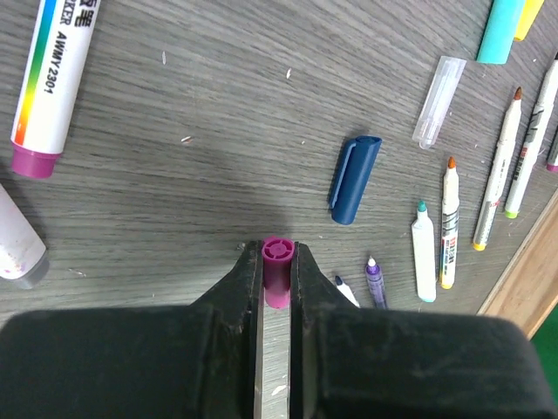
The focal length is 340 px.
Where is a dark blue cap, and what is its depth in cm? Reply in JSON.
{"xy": [355, 179], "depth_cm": 15.0}
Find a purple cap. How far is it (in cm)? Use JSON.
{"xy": [35, 161], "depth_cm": 8.2}
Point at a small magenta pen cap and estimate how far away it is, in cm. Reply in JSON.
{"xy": [277, 270], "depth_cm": 13.0}
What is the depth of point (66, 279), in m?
0.111
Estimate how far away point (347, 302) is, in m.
0.085
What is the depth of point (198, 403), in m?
0.037
